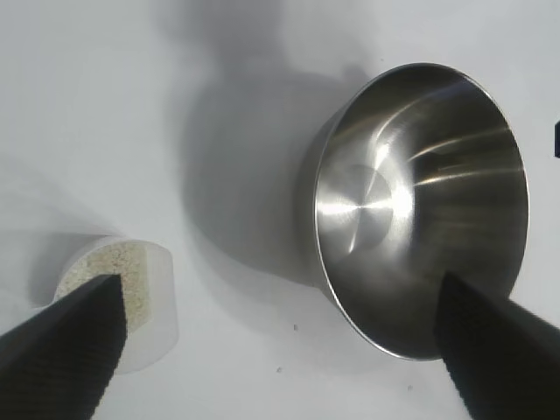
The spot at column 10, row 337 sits 3.4 inches from the camera.
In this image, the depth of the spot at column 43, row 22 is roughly 11.9 inches.
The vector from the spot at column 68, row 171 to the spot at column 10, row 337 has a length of 9.6 inches.
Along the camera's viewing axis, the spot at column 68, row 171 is 12.1 inches out.
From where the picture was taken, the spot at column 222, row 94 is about 14.2 inches away.
